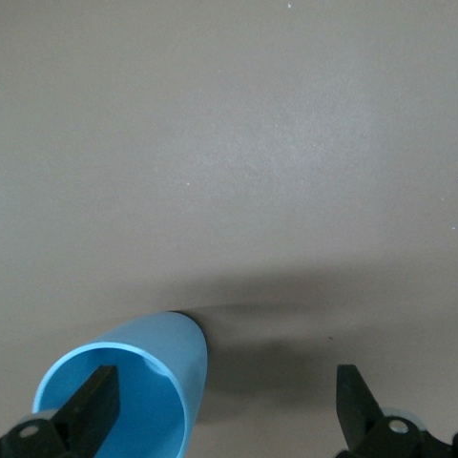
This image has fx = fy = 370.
Prompt: Should the hand be moved left or right to match up with the blue cup near (156, 350)?
Response: left

